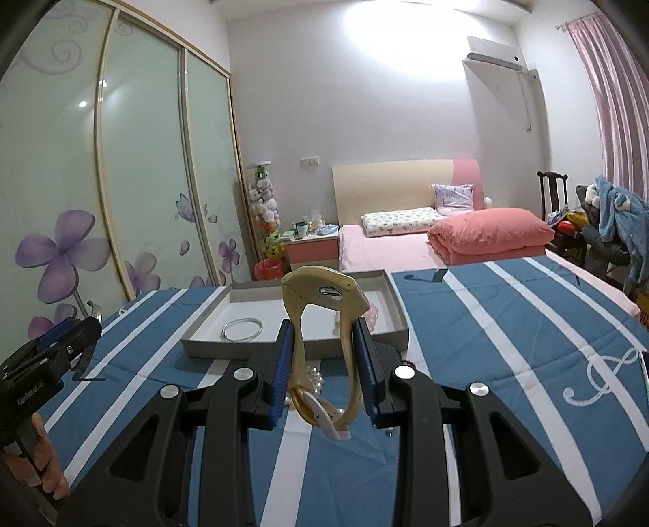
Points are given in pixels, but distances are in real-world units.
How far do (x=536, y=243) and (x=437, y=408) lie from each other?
146.0cm

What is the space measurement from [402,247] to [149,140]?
169.1 centimetres

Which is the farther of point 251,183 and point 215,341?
point 251,183

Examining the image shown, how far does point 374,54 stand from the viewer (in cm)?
177.0

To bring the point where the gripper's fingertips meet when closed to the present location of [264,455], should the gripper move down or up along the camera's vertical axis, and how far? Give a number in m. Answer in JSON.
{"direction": "down", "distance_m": 0.141}

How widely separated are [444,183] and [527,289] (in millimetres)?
2015

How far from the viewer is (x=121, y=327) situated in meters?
0.424

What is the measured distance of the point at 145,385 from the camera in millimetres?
260

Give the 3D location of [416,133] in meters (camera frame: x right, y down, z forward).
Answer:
(0.867, -1.220, 2.011)

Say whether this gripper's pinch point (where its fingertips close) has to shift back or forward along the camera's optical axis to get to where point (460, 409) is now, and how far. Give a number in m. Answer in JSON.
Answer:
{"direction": "back", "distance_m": 0.072}

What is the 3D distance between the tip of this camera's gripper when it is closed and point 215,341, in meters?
0.243

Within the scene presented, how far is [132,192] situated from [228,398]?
1327mm

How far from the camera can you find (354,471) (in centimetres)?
15.4

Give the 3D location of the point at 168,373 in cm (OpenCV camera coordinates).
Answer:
(-22.8, 16.3, 28.9)

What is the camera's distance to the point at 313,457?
17.3cm

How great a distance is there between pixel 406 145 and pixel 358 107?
0.565 meters

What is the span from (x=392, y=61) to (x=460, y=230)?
1911 millimetres

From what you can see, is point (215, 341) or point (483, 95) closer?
point (215, 341)

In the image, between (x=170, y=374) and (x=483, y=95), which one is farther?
(x=483, y=95)

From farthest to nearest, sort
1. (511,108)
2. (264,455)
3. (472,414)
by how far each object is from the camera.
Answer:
1. (511,108)
2. (264,455)
3. (472,414)

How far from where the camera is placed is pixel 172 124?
1205 millimetres

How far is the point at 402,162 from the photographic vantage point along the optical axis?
81.40 inches

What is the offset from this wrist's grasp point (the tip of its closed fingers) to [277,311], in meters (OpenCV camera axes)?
(-0.086, 0.050, 0.313)

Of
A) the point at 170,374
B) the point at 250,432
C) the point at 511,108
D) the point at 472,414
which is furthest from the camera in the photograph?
the point at 511,108

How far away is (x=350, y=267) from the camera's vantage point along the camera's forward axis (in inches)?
55.90

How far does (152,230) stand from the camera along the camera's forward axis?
1096mm

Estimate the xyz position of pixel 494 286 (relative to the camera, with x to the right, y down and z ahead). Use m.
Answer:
(0.323, 0.044, 0.396)
